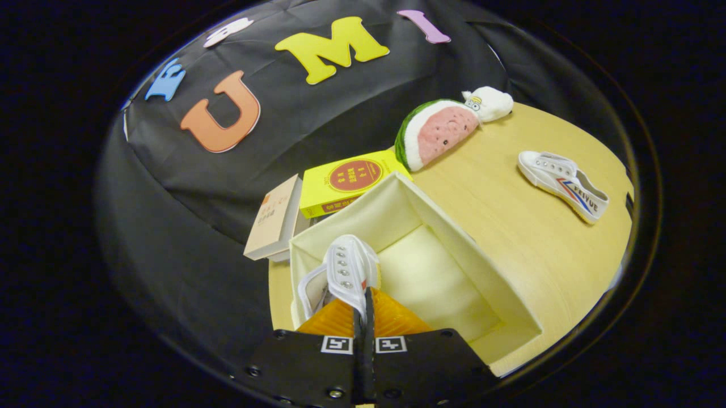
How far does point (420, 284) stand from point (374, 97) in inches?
27.15

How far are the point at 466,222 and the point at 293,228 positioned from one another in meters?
0.37

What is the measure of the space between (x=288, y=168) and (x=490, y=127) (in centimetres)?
74.5

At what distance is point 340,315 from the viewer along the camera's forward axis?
3.71 inches

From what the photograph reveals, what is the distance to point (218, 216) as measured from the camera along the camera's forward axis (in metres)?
0.63

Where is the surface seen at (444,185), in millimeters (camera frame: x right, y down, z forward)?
(174, -60, 392)

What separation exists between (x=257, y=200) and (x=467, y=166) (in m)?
0.77

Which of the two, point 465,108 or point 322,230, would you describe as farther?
point 465,108

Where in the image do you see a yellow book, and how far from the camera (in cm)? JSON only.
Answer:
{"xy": [346, 181], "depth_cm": 42.6}

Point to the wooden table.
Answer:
[528, 243]

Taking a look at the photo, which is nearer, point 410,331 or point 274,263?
point 410,331

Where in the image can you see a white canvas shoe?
(343, 275)

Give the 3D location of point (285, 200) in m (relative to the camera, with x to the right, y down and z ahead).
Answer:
(-0.223, -0.024, 0.458)

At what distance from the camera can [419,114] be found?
0.39 metres

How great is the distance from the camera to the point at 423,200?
0.20 meters

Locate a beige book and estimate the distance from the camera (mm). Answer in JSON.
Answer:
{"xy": [274, 219], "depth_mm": 418}

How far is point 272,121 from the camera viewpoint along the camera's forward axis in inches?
20.35

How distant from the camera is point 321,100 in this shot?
0.53 meters

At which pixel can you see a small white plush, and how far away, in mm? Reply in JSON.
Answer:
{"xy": [490, 103], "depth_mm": 376}

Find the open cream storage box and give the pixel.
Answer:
(454, 238)

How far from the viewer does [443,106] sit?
0.38 m

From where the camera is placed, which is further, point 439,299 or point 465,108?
point 465,108

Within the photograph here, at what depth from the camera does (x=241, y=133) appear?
49.8 centimetres
